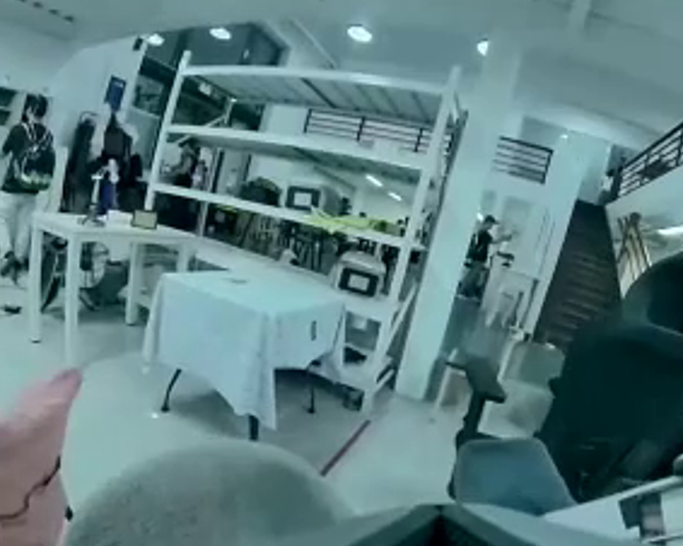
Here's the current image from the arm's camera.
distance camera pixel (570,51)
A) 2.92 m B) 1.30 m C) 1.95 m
C
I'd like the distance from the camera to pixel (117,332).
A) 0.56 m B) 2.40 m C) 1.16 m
B
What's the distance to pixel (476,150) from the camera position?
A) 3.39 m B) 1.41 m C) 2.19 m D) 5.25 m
C
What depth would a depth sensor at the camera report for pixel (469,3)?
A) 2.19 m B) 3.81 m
A
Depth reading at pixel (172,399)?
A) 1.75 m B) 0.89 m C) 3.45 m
A
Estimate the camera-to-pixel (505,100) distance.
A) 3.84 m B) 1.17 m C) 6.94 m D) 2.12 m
D
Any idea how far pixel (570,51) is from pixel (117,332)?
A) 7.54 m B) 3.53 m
B
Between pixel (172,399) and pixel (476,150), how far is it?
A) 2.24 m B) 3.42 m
A
